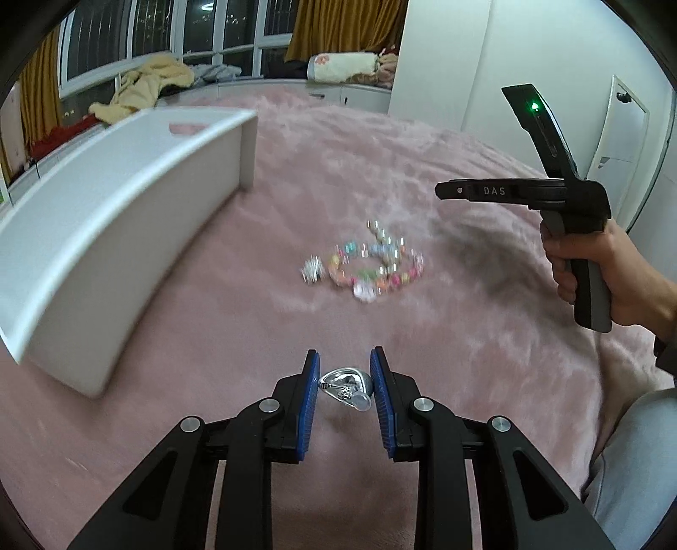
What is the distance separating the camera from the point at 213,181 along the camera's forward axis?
0.711 feet

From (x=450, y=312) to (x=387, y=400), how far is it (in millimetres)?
140

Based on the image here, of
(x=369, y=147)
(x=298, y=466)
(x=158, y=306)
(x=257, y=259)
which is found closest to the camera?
(x=298, y=466)

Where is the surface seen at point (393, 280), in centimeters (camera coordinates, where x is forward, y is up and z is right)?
(21.7, 0.9, 4.4)

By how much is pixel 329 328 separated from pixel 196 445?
0.13m

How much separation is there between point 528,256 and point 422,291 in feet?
0.56

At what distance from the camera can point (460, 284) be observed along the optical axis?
0.22 m

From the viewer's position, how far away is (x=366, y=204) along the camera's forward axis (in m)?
0.29

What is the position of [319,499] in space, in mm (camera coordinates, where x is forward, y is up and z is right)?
(112, -117, -12)

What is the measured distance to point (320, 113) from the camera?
1.794 feet

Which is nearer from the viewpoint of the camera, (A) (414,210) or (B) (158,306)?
(B) (158,306)

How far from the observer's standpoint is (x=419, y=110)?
102.7cm

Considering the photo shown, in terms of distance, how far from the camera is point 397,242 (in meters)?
0.25

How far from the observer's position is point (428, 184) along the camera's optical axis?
0.35 m

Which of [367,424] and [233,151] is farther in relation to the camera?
[233,151]

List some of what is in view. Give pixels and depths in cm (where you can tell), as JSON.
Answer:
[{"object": "white box", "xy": [118, 228]}, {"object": "silver earring", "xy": [347, 387], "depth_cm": 10.8}]

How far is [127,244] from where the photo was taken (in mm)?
125

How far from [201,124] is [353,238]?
229 millimetres
